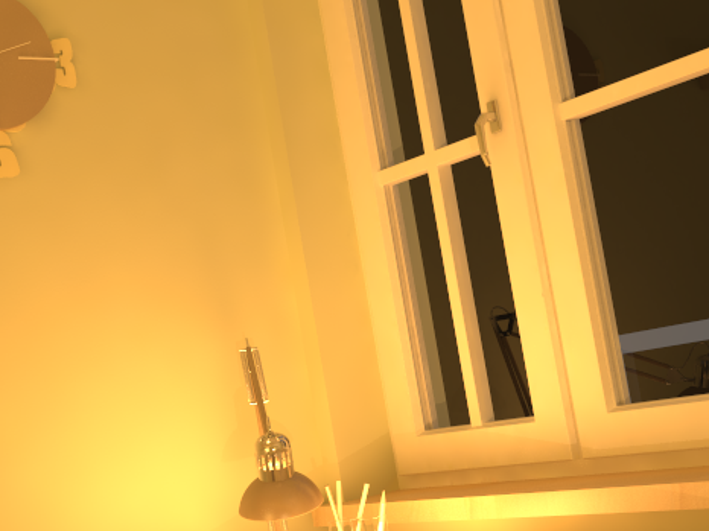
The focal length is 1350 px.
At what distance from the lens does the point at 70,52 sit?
102 inches

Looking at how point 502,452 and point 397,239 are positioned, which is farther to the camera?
point 397,239

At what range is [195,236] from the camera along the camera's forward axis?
270cm

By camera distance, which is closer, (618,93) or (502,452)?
(618,93)

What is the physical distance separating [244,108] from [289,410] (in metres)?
0.63

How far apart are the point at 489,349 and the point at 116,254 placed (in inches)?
29.0

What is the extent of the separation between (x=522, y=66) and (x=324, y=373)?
2.50ft

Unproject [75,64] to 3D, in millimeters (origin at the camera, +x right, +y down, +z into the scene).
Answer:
(-535, -385, 2609)

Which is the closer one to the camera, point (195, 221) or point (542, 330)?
point (542, 330)

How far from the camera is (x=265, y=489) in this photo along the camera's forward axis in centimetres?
216

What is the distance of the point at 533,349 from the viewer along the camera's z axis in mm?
2466

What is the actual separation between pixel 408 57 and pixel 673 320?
2.63 ft

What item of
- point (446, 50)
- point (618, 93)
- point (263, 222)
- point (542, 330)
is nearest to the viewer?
point (618, 93)

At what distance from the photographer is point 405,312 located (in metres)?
2.79

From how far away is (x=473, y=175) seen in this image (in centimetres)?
260

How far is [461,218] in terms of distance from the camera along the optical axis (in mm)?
2633

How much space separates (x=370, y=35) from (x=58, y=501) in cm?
113

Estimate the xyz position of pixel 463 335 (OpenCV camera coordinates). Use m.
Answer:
(0.21, 0.14, 2.63)

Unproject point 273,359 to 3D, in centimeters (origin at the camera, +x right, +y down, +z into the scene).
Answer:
(-17, 19, 276)

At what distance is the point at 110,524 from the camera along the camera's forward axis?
2.48 m

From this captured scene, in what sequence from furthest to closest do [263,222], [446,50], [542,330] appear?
[263,222]
[446,50]
[542,330]

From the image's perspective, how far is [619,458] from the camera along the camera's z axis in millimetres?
2346

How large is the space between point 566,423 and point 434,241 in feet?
1.62
